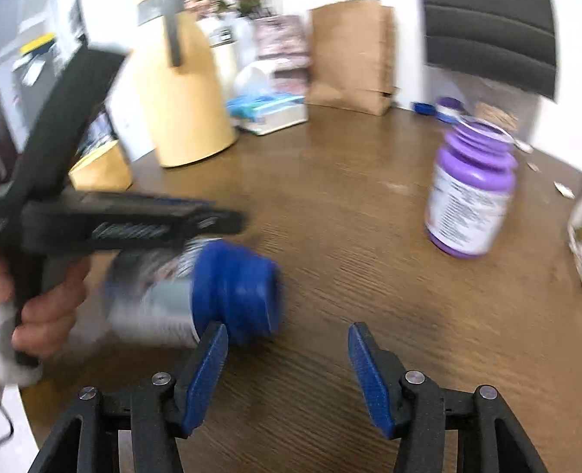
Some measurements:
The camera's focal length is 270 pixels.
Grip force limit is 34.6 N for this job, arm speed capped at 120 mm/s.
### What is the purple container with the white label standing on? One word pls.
Table

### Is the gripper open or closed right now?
Open

### which of pixel (197,73) and pixel (371,386) does the camera see from farther away
pixel (197,73)

### Depth-wise, pixel (117,92) or pixel (254,212): which comes first?
pixel (254,212)

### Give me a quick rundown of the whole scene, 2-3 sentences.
A brown wooden table holds a purple container with a white label and a blue-capped container lying on its side. Dark gripper fingers with blue pads come in from the bottom edge, and a hand holding a black device is at the left. Toward the back are a yellow pitcher-like container, a brown paper bag and some other clutter.

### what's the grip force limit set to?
34.6 N

### Of the tabletop at (357,231) and the purple bottle at (470,192), which sits deeper in the scene?
tabletop

### Estimate depth: pixel (326,32). [cm] Number only.
46.1

